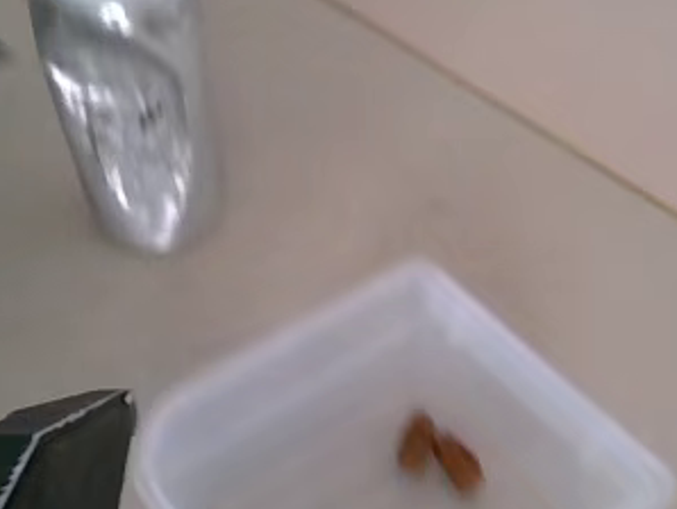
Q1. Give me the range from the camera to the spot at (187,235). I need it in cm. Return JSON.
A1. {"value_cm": 34.5}

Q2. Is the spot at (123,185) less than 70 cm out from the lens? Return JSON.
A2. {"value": true}

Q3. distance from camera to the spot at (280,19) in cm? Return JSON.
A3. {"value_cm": 45.9}

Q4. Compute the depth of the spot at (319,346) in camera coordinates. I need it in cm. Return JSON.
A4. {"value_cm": 30.9}

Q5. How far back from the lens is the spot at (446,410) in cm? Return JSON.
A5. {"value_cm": 29.0}

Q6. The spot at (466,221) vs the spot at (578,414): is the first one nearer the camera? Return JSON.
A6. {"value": false}

